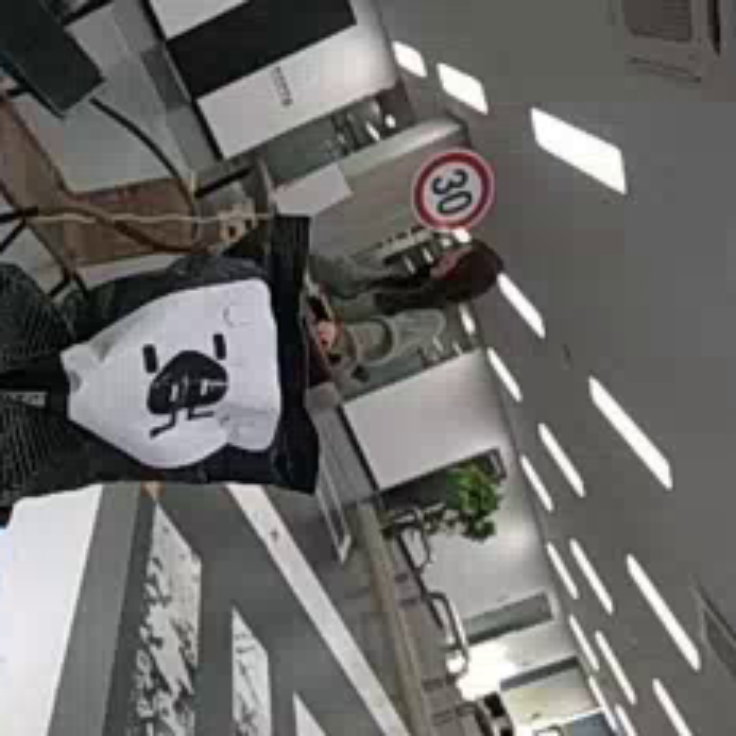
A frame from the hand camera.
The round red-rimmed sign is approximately 1.5 ft in width.
